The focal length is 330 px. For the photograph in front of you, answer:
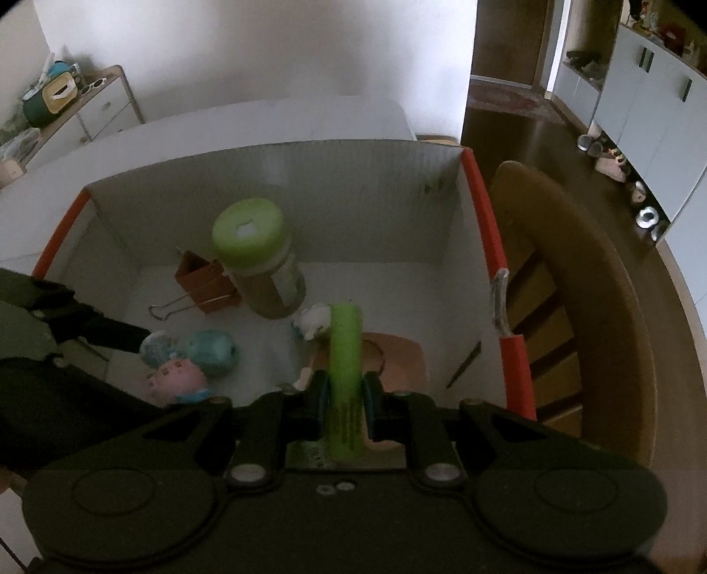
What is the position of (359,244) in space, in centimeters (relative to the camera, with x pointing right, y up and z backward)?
(0.6, 4.4, -23.9)

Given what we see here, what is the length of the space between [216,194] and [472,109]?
2.336m

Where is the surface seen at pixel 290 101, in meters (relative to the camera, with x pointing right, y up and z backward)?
(-0.091, 0.308, -0.428)

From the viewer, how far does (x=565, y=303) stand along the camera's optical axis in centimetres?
27.4

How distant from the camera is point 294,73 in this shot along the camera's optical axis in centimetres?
94.7

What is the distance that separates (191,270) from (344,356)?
13.7 centimetres

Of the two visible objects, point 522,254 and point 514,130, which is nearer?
point 522,254

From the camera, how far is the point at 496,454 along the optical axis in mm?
61

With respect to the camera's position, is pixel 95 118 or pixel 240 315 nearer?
pixel 240 315

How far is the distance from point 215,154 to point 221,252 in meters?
0.062

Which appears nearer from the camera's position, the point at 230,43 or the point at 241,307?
the point at 241,307

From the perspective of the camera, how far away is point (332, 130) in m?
0.372

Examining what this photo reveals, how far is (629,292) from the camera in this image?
194 mm

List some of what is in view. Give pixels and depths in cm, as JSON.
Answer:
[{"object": "wooden chair", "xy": [587, 282], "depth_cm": 23.7}, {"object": "green tube", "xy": [347, 375], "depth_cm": 13.5}, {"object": "plain white wall", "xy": [265, 52], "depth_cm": 86.2}]

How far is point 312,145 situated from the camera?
17.0 cm

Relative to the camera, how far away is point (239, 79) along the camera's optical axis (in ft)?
3.103

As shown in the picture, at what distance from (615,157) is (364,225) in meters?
2.317

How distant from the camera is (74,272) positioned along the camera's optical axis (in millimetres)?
179
